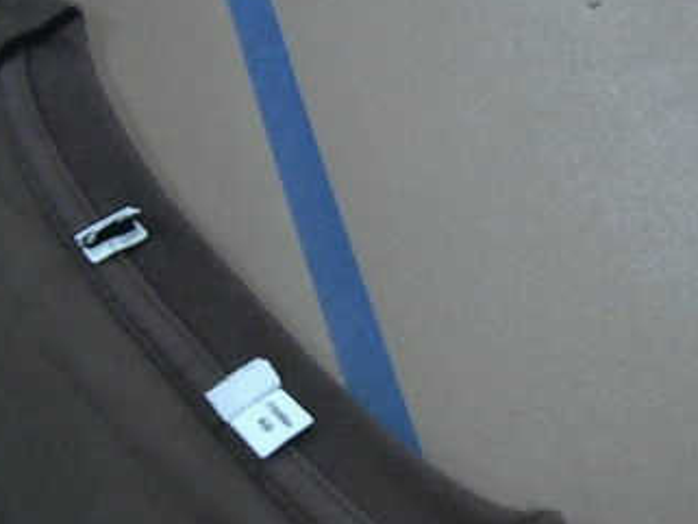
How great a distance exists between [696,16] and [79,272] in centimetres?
14.7

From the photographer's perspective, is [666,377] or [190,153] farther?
[190,153]

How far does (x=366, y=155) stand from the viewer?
0.223 m

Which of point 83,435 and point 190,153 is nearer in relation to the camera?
point 83,435

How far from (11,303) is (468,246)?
98mm

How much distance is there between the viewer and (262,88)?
0.238 meters

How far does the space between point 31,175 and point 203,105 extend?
1.64 inches

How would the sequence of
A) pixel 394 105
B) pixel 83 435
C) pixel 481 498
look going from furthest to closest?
pixel 394 105, pixel 83 435, pixel 481 498

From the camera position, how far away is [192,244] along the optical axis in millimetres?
220

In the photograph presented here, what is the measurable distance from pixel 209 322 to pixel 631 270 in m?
0.086

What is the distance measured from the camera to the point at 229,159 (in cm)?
23.0

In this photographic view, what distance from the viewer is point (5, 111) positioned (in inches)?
9.81

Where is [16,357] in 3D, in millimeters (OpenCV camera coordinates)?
(-69, 20, 217)

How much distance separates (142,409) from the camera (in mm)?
204

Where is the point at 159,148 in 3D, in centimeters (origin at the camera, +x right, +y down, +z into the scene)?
(-4.2, -2.5, 23.6)

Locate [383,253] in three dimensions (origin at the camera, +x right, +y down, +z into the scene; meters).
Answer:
(0.007, -0.002, 0.211)

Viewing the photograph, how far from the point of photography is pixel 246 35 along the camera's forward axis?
0.809 feet

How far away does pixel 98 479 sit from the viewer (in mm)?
200

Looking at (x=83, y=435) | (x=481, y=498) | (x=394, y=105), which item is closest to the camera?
(x=481, y=498)

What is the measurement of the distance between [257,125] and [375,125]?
0.027 metres

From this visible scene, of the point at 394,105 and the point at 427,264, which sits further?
the point at 394,105

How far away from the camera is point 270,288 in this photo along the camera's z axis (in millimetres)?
213

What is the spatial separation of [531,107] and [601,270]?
4.3 centimetres
